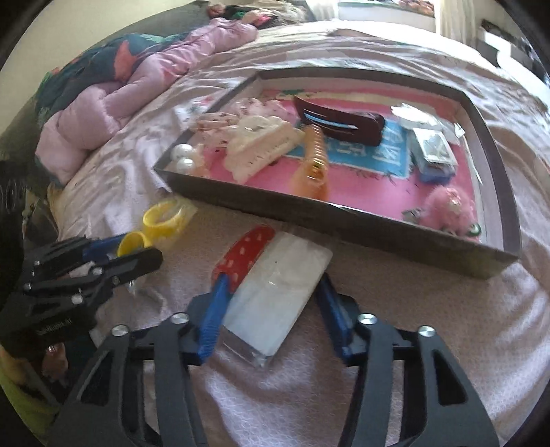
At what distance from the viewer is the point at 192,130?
20.5 cm

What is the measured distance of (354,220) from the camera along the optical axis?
0.347ft

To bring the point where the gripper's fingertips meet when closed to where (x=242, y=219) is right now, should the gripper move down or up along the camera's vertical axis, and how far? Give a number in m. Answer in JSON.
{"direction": "up", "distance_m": 0.042}

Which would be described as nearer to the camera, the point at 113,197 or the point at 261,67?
the point at 113,197

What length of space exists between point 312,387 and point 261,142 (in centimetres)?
17.6

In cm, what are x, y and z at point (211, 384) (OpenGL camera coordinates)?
(-3.6, -9.3, -9.5)

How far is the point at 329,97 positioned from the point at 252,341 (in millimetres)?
278

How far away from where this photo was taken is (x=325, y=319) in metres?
0.10

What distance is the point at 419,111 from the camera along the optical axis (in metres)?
0.16

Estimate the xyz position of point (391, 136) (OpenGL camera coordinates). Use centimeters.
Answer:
(11.4, 8.6, -16.6)

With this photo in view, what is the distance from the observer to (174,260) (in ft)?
0.50

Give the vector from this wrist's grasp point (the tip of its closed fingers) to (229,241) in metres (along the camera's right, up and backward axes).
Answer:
(-0.033, 0.025, -0.024)

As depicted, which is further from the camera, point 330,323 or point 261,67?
point 261,67

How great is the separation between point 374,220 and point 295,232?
2.26 inches

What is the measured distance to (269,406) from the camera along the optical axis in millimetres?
83

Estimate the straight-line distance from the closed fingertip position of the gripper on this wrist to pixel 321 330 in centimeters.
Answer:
4.2

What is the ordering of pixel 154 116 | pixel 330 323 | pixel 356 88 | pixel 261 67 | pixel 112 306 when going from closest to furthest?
pixel 330 323 → pixel 112 306 → pixel 356 88 → pixel 261 67 → pixel 154 116

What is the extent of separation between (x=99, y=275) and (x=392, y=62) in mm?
525

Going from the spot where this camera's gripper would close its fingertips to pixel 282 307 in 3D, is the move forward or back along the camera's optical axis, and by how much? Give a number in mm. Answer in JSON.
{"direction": "back", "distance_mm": 23}

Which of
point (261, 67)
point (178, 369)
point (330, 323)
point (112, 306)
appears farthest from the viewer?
point (261, 67)

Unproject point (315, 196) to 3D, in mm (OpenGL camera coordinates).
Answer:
(31, 21, -151)

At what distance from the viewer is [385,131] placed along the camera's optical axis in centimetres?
17.1

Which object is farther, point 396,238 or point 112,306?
point 112,306

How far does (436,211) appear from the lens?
9.8cm

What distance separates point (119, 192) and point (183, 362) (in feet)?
0.89

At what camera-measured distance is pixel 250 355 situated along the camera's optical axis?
0.10 meters

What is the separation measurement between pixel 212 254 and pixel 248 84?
253 millimetres
